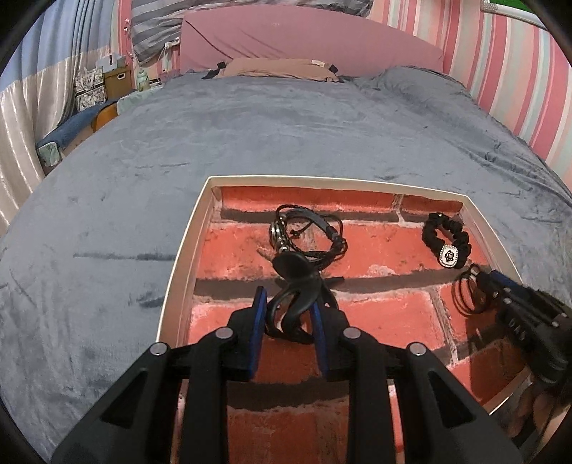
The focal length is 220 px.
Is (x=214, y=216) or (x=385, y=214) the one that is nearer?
(x=214, y=216)

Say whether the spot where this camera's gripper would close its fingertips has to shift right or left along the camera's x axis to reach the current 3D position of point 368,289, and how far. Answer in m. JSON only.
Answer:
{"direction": "right", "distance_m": 0.066}

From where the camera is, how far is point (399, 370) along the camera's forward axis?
0.191 feet

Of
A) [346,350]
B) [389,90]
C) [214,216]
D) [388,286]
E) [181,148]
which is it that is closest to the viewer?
[346,350]

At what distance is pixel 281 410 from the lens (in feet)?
0.330

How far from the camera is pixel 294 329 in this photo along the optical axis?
11.4 cm

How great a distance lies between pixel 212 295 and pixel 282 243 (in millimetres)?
67

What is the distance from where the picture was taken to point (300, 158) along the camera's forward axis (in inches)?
11.86

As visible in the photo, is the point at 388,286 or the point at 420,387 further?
the point at 388,286

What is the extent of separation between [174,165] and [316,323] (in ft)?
0.946

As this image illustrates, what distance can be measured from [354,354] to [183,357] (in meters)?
0.060

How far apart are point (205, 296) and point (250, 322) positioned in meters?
0.083

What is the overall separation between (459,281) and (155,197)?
346 millimetres

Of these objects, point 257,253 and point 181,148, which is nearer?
point 257,253

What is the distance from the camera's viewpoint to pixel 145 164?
0.276 metres

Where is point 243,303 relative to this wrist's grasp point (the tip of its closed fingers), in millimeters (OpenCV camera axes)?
(-31, 15, 20)

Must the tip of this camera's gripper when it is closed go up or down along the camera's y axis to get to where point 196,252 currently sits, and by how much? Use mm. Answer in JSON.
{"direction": "up", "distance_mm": 20}

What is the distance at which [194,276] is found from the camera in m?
0.156

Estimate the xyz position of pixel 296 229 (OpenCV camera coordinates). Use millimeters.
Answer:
(9, -4, 203)

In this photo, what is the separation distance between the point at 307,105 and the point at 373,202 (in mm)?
417

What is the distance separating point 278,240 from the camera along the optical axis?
6.87 inches

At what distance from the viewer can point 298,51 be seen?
1.078m

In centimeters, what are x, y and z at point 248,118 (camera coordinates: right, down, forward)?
(-8.0, -24.4, 41.4)

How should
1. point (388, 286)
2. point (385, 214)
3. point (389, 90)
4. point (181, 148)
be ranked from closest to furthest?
point (388, 286) → point (385, 214) → point (181, 148) → point (389, 90)

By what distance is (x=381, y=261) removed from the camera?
0.605 feet

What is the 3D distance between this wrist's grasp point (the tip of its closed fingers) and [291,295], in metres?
0.007

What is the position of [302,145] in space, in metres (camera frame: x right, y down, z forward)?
(0.025, -0.142, 0.332)
